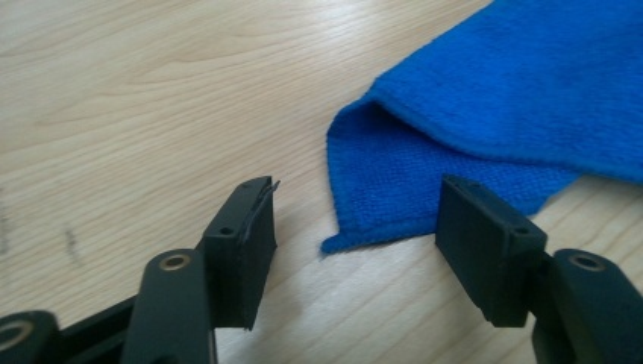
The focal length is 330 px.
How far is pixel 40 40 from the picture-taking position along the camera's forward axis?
16.4cm

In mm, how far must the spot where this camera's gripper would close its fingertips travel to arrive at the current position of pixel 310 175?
19

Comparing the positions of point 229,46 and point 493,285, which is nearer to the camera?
point 493,285

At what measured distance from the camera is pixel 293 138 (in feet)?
0.425

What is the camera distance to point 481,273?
73 millimetres

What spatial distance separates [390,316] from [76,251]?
10.7 centimetres

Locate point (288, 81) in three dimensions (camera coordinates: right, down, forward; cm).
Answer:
(-1.4, -4.4, 14.4)

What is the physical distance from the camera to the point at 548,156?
11.5 cm

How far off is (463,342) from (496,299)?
0.033m

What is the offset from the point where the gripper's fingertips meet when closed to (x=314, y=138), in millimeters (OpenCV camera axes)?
(-12, -24, 15)

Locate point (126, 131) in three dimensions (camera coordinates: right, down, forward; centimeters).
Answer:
(-8.1, -2.1, 13.5)

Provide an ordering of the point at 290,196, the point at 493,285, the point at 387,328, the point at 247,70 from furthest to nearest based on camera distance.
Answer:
the point at 247,70 > the point at 290,196 > the point at 387,328 > the point at 493,285

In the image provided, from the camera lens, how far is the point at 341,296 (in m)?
0.101

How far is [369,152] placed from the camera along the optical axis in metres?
0.106

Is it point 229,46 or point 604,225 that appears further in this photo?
point 229,46

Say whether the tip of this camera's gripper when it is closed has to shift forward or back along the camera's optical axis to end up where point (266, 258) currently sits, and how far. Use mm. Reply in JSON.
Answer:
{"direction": "back", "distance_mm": 28}

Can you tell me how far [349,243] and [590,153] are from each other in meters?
0.089

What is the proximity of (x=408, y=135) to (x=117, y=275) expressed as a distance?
106 mm

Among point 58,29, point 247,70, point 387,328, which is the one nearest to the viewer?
point 387,328

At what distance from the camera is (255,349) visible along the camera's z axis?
0.096 meters

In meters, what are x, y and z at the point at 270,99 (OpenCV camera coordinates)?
(-0.022, -0.035, 0.139)

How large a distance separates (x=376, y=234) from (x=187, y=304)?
0.067m

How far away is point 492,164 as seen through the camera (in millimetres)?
102

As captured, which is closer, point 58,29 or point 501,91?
point 501,91

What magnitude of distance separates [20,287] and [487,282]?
0.140 metres

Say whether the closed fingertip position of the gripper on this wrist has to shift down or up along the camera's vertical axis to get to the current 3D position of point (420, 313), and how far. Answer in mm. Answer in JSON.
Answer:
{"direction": "down", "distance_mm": 32}

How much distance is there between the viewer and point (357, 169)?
110mm
